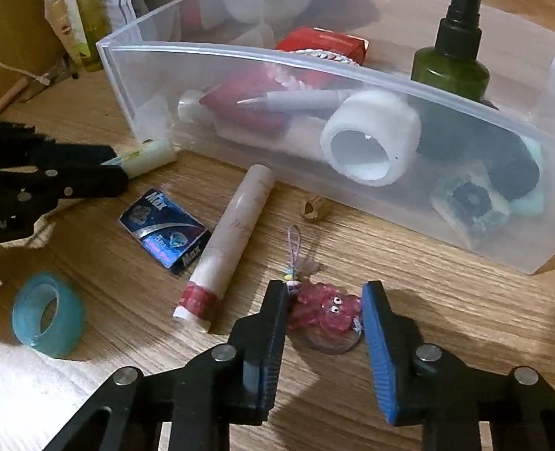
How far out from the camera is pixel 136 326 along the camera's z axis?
0.432ft

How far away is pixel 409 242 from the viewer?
0.462 ft

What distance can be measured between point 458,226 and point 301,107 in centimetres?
8.2

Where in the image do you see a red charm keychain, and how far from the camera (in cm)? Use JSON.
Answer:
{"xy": [327, 317], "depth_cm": 12.2}

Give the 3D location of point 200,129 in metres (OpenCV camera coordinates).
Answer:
(-0.043, -0.051, 0.169)

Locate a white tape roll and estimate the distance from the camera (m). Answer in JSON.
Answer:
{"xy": [370, 143], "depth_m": 0.115}

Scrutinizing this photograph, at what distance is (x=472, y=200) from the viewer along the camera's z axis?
0.354ft

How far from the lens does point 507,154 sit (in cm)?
8.3

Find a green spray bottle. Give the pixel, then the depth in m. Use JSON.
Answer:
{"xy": [450, 57], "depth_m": 0.124}

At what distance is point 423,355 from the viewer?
0.232ft

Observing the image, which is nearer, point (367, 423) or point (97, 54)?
point (367, 423)

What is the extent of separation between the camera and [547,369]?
3.63 inches

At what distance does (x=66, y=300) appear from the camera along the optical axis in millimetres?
128

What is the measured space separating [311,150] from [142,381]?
109 millimetres

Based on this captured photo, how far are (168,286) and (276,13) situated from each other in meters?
0.240

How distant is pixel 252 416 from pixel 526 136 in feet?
0.348

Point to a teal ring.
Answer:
(46, 315)

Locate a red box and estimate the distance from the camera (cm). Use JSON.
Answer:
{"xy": [323, 42], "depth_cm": 20.7}

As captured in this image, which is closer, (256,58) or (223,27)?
(256,58)

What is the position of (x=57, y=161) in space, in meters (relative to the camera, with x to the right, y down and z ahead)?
(-0.121, -0.032, 0.145)

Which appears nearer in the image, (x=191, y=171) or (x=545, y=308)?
(x=545, y=308)

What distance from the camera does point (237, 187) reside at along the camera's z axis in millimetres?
172

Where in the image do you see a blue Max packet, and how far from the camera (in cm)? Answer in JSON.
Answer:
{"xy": [163, 231], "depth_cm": 15.1}
